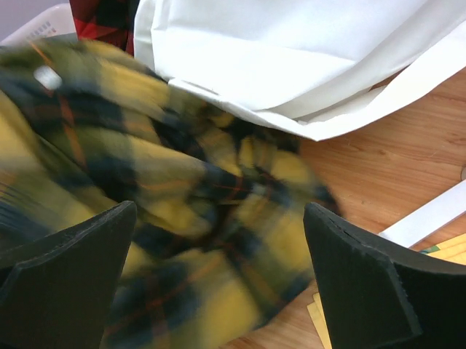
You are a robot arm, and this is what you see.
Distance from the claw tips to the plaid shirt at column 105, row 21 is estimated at 33.6 cm.
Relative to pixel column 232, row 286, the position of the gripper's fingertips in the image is higher.
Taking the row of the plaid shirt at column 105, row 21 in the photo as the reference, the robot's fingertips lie below it.
